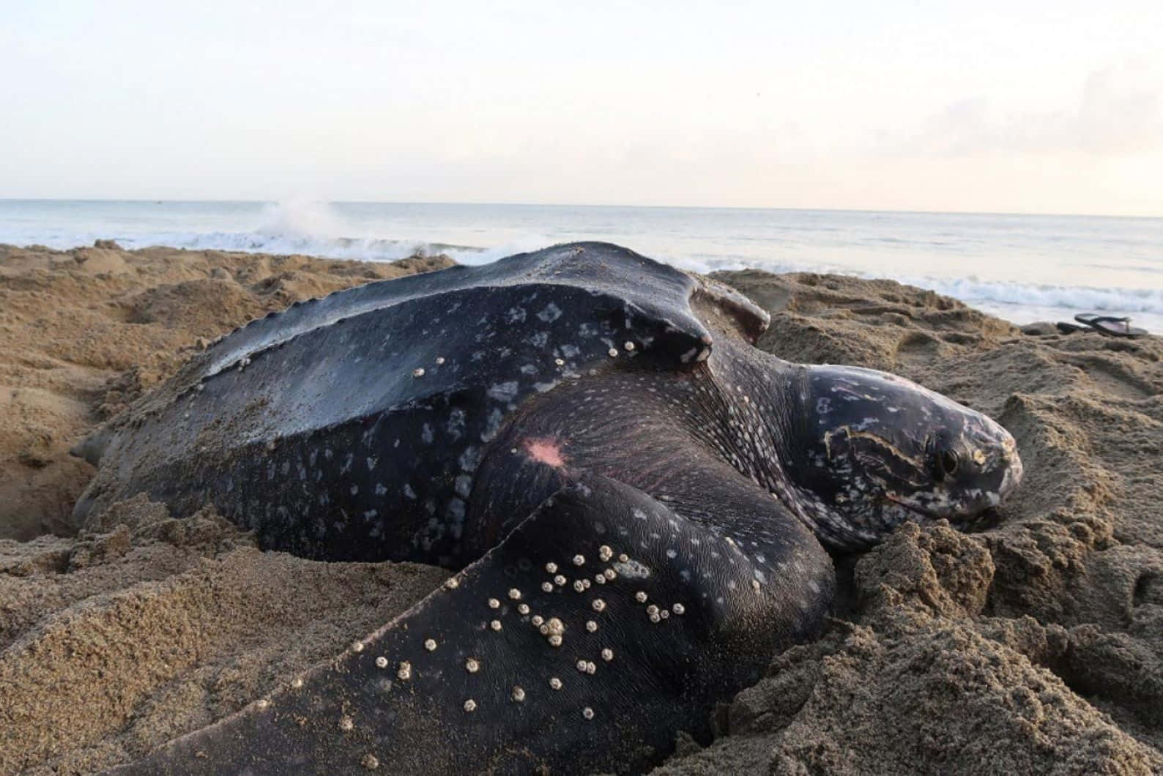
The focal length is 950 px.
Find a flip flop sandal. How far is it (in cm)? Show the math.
Location: (1111, 326)
Opposite edges: (1075, 316), (1145, 332)
Size in the image = sqrt((1145 - 1075)^2 + (332 - 316)^2) = 72 px
Actual size: about 22.0 cm
Distance = focal length * actual size / size in the image = 950 * 22.0 / 72 = 290.3 cm
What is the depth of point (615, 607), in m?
0.992
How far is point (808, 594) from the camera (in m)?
1.072
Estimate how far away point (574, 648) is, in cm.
97.0
